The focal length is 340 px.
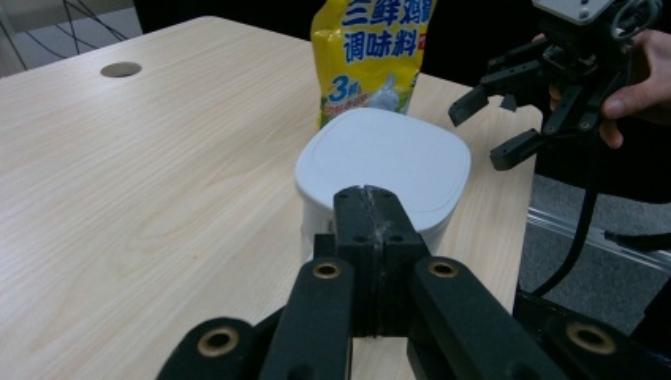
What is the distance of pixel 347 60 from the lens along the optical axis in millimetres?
253

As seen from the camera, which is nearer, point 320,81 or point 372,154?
point 372,154

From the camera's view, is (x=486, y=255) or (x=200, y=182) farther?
(x=200, y=182)

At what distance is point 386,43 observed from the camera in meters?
0.259

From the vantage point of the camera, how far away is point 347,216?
3.66 inches

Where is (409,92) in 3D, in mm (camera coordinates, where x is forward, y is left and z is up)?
(296, -63, 84)

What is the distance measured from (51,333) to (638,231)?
57.14 inches

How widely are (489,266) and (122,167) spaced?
12.87 inches

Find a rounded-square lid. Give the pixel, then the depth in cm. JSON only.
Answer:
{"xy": [383, 162], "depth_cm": 15.8}

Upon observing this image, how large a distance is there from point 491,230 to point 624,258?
3.476 ft

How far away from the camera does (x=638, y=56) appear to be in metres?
0.271

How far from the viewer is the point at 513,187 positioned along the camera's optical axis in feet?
1.109

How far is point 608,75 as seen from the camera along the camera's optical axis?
259 millimetres

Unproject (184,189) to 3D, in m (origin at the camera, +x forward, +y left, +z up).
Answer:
(0.297, 0.131, 0.001)

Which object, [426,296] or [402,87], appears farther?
[402,87]

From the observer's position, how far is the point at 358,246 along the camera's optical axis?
3.11 inches

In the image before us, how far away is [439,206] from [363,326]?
63 millimetres

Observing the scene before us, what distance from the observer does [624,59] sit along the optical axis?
25.0cm
